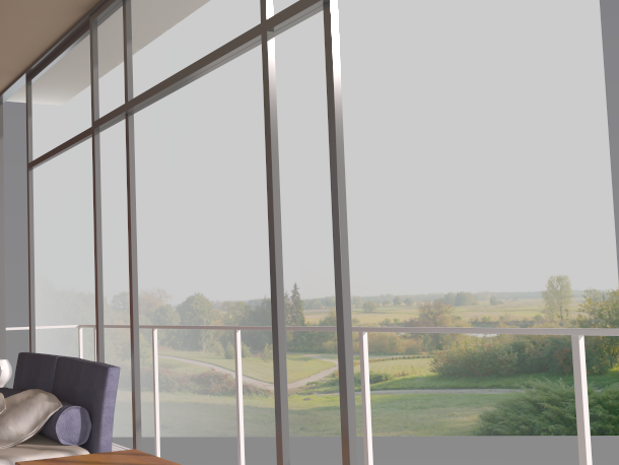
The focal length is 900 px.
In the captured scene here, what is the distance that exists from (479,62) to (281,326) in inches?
856

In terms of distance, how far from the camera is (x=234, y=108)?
25.1m

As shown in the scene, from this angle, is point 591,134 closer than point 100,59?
No

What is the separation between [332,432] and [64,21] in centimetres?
1954

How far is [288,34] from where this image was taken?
25.1m

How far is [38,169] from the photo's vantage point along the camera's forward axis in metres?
25.7

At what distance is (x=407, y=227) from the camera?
79.8ft

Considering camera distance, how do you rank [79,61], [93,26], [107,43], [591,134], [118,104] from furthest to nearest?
[118,104] > [591,134] > [79,61] > [107,43] > [93,26]

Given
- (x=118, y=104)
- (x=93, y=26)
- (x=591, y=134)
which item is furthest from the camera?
(x=118, y=104)

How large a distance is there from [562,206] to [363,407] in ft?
66.9

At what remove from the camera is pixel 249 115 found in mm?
25059

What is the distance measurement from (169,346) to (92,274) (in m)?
3.06

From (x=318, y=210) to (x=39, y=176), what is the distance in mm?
8230

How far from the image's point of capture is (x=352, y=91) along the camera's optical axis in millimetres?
24772

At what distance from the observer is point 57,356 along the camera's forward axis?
4.99 metres

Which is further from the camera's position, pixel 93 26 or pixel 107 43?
pixel 107 43

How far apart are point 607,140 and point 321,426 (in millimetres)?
10508

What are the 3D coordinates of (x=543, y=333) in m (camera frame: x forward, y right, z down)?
(3.57, 0.90, 0.39)

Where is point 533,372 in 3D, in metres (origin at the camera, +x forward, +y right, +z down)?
(23.69, 5.70, 3.58)

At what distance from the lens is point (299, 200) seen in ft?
81.1

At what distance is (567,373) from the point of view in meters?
23.6

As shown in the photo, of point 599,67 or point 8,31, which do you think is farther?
point 599,67

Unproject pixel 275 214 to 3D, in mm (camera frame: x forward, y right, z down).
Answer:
(3782, -144, -75)
